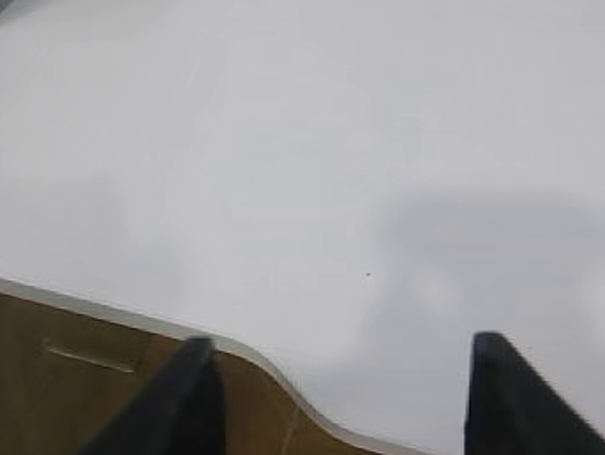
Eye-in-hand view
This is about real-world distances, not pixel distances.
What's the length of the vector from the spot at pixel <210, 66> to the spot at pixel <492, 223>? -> ~6.6 in.
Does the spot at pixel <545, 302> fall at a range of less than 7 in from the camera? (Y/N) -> N.
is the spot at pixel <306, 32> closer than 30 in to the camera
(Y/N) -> Y.
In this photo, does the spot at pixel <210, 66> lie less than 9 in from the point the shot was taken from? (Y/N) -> N.
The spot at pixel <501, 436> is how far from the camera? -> ~3.8 in.
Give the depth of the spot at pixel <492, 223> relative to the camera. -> ~15.6 in.
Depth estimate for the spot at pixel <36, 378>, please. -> ~48.2 in.
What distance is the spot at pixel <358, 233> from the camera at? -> ~15.5 in.
